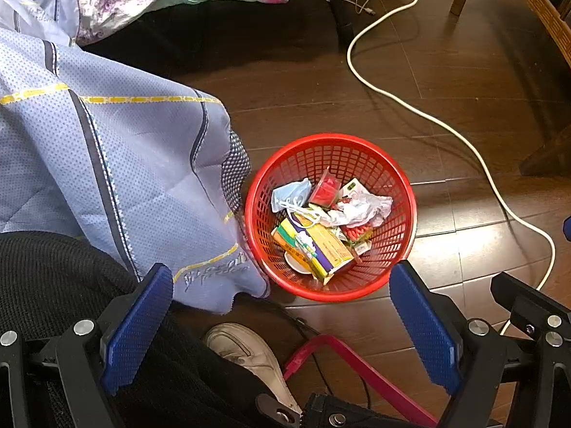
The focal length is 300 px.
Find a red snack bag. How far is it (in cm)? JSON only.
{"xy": [328, 186], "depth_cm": 42.3}
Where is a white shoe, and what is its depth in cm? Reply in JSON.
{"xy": [233, 341], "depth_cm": 42.4}
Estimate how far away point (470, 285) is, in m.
0.463
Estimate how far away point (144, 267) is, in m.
0.189
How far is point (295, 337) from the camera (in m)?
0.473
